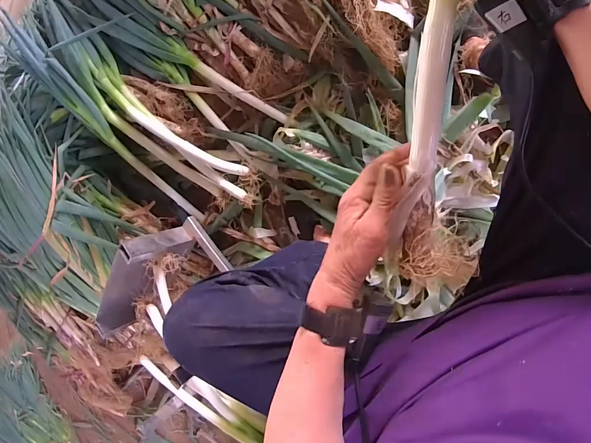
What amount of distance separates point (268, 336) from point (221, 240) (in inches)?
22.97

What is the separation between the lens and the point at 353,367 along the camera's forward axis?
379 millimetres

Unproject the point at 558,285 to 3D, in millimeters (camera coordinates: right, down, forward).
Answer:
(233, 59, 255)

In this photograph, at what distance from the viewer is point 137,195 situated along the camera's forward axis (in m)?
0.97

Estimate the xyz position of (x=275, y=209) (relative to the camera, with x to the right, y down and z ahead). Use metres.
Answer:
(-0.049, -0.027, 0.853)

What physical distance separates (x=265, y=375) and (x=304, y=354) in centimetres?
11.6

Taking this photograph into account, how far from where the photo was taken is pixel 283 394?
0.32 meters

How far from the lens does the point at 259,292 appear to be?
48.8 cm

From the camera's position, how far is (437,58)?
0.874ft

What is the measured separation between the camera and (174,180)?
988 mm

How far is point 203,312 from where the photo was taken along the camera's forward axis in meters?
0.44

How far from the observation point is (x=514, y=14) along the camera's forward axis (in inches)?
8.01

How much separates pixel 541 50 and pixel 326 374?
0.35 m

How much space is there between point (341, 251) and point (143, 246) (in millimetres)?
458

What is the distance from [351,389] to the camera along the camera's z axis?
374 mm

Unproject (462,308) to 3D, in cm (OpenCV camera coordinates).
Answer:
(15.8, 8.5, 31.2)

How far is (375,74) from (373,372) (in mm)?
551
